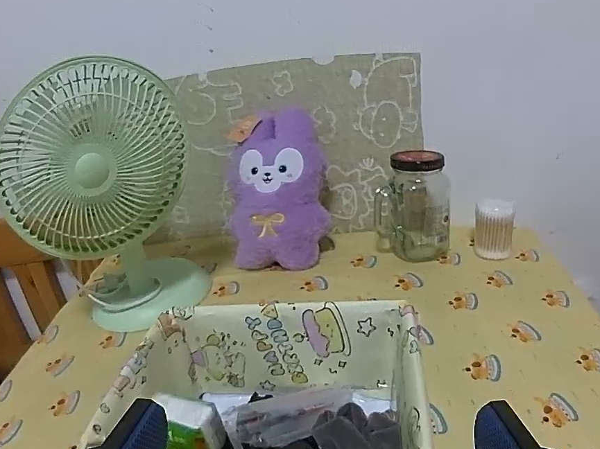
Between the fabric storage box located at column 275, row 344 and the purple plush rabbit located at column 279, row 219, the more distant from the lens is the purple plush rabbit.
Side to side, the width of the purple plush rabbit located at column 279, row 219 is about 12.4 centimetres.
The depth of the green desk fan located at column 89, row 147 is 35.1 centimetres.
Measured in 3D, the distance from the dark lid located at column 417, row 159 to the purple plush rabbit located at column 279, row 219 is 19.6 centimetres.
